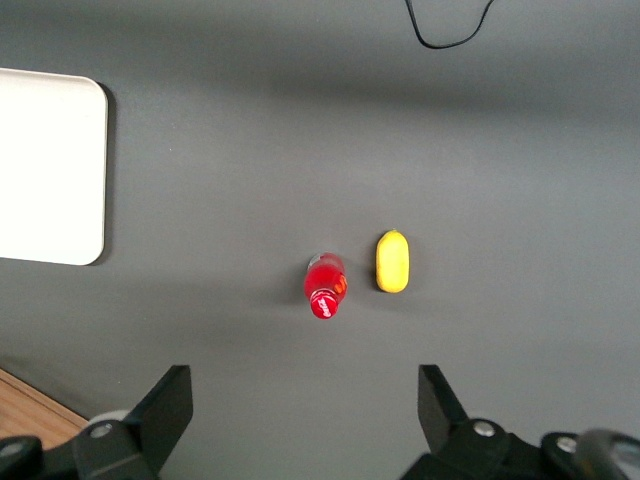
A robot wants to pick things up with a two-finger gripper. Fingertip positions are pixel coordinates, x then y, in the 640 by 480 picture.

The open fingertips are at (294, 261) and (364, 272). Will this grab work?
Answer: No

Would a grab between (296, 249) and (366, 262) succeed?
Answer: No

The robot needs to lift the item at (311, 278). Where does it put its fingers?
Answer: [[301, 275], [352, 311]]

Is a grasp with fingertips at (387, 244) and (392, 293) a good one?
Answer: No

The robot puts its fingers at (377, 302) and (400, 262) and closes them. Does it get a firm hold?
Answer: No

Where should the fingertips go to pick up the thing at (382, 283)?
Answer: [[368, 260], [411, 259]]

